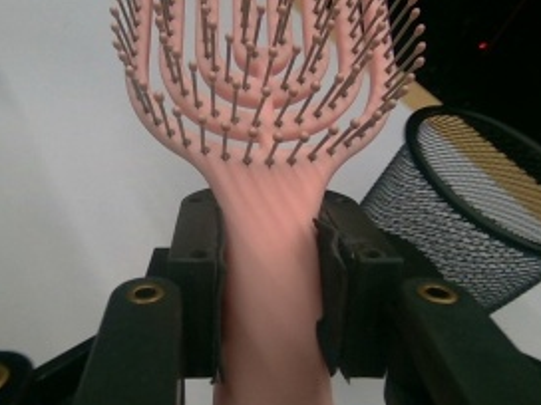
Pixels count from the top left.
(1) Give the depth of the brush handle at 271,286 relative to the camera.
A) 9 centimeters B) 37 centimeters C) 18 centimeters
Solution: A)
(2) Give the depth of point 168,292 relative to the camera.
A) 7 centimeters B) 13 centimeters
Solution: A)
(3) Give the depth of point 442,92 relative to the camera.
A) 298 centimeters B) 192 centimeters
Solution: B)
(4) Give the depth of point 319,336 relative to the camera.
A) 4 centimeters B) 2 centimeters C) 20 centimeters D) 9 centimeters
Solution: D)
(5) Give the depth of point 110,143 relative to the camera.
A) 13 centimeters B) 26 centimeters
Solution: B)
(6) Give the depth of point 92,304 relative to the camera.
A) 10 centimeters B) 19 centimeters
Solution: B)
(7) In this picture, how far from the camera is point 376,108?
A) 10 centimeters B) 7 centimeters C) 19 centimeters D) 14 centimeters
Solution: A)
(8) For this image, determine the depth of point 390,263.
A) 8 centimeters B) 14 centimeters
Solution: A)
